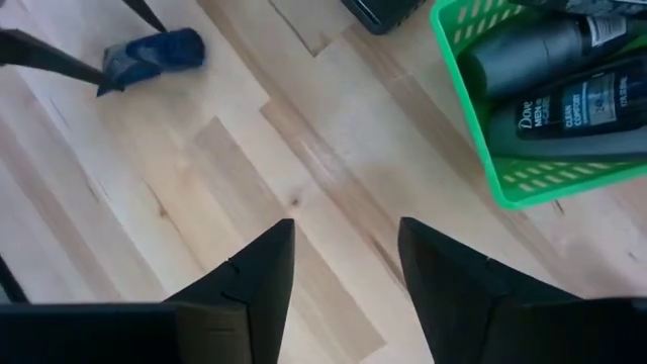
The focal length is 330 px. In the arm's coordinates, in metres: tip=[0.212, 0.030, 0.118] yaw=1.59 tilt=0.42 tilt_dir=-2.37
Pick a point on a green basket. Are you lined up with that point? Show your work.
Green basket: pixel (529, 182)
Spot straight below the gripper: (389, 196)
Offset right in the picture ≈ 0.077 m
Offset up in the picture ≈ 0.014 m
Picture right, in the arm's axes = (cos(yaw), sin(yaw)) = (cos(1.59), sin(1.59)) = (-0.019, 1.000)
Picture up, in the arm's axes = (-sin(yaw), cos(yaw)) = (-1.000, -0.019)
Move = offset right × picture right + offset up × picture up = 0.077 × (-0.019, 1.000) + 0.014 × (-1.000, -0.019) = (-0.015, 0.077) m
New position = tip + move = (0.212, 0.030) + (-0.015, 0.077) = (0.197, 0.107) m
Length of the move = √((-0.015)² + 0.077²) = 0.078 m
Lined up (within 0.02 m)? 0.078 ≥ 0.02, so no
